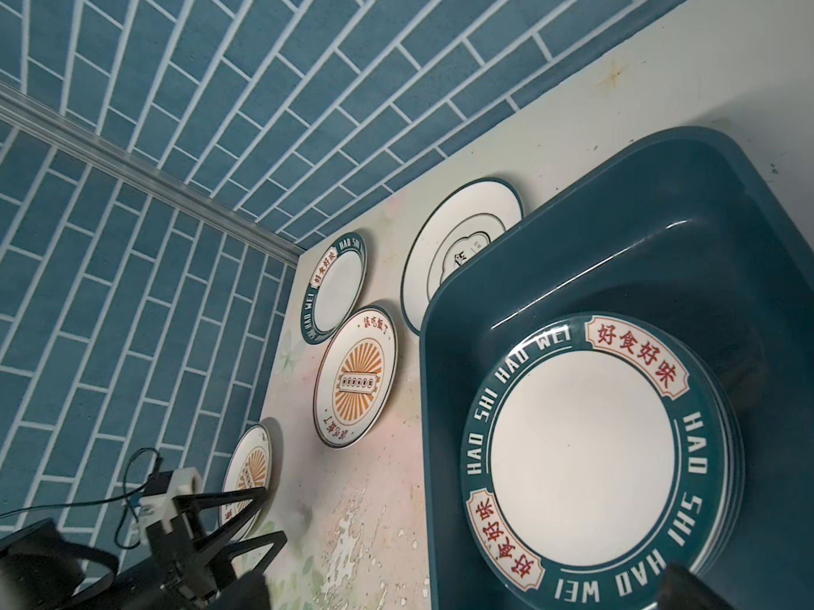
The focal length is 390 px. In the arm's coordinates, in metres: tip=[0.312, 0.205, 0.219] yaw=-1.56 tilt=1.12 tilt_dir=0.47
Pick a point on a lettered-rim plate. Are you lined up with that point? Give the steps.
Lettered-rim plate: at (596, 595)
Spot straight below the gripper: (690, 579)
Gap right in the picture ≈ -0.036 m
Gap up in the picture ≈ -0.007 m
Picture right, in the arm's axes = (cos(yaw), sin(yaw)) = (cos(-1.56), sin(-1.56)) = (0.011, -1.000)
Picture up, in the arm's axes = (-sin(yaw), cos(yaw)) = (1.000, 0.011)
Move = gap right × picture right + gap up × picture up = -0.036 × (0.011, -1.000) + (-0.007) × (1.000, 0.011) = (-0.007, 0.036) m
Target = tip + move = (0.312, 0.205) + (-0.007, 0.036) = (0.305, 0.241) m
Length of the move = √((-0.007)² + 0.036²) = 0.037 m
Lined up (within 0.02 m)? 0.037 ≥ 0.02, so no
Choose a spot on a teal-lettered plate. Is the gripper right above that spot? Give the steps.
Teal-lettered plate: at (601, 468)
Spot straight below the gripper: (690, 579)
Gap right in the picture ≈ -0.023 m
Gap up in the picture ≈ 0.056 m
Picture right, in the arm's axes = (cos(yaw), sin(yaw)) = (cos(-1.56), sin(-1.56)) = (0.011, -1.000)
Picture up, in the arm's axes = (-sin(yaw), cos(yaw)) = (1.000, 0.011)
Move = gap right × picture right + gap up × picture up = -0.023 × (0.011, -1.000) + 0.056 × (1.000, 0.011) = (0.056, 0.024) m
Target = tip + move = (0.312, 0.205) + (0.056, 0.024) = (0.368, 0.229) m
Length of the move = √(0.056² + 0.024²) = 0.061 m
Lined up (within 0.02 m)? 0.061 ≥ 0.02, so no
